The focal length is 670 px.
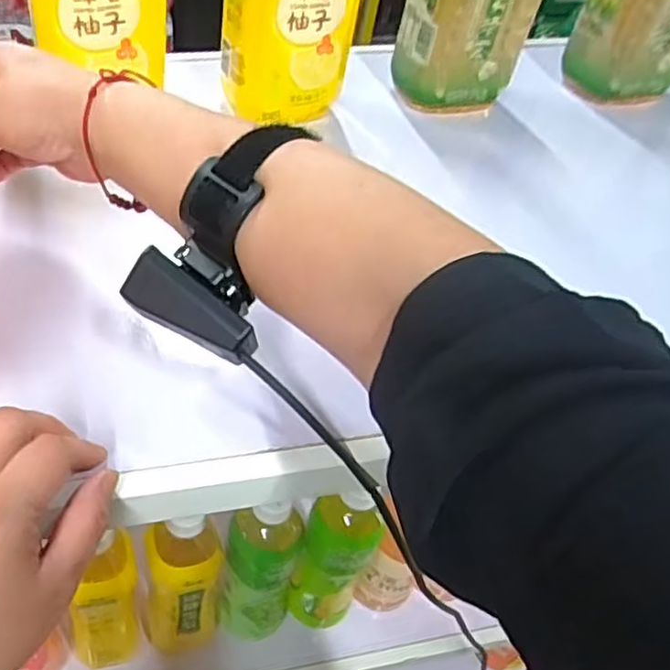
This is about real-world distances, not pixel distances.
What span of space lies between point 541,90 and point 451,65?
0.765ft

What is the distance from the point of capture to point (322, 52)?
576mm

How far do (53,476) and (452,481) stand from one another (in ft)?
0.530

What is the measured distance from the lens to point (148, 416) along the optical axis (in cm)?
35.0

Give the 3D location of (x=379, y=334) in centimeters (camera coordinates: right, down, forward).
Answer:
(1.6, 0.1, 28.5)

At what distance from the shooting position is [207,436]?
35.2cm

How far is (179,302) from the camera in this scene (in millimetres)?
326

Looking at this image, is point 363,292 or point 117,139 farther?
point 117,139

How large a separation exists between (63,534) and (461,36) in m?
0.529

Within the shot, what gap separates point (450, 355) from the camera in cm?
24.4

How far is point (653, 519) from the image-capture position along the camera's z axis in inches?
7.92

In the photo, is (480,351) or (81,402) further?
(81,402)

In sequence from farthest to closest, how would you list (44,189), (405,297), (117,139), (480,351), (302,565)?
(302,565) → (44,189) → (117,139) → (405,297) → (480,351)

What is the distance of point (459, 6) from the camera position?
1.981 ft

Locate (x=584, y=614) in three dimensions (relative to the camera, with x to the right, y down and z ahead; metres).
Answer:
(0.070, 0.081, 0.204)

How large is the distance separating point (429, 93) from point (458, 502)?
490mm

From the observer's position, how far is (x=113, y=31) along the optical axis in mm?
507

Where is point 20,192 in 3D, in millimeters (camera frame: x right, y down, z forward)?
(-234, -107, 482)

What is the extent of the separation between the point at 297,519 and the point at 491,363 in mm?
353

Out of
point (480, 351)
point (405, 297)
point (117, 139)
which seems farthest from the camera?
point (117, 139)

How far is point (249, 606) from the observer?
59.3 centimetres

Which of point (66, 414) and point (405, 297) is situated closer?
point (405, 297)

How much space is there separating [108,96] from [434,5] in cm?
36.2
